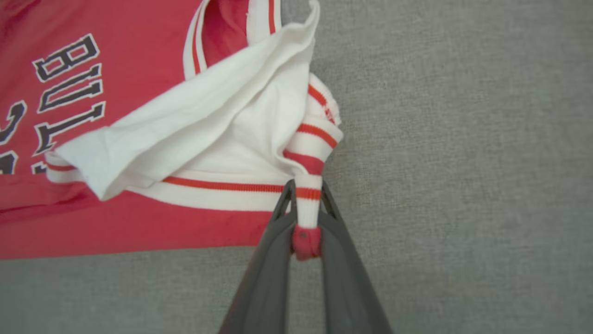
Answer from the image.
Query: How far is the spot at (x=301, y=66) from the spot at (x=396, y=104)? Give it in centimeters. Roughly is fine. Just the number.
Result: 6
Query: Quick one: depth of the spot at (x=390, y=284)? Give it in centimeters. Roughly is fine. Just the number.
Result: 12
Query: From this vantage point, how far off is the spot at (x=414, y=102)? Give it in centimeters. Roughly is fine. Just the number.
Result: 13
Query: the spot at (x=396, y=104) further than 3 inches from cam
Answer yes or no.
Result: Yes
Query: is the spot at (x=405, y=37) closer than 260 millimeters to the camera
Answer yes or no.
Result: Yes
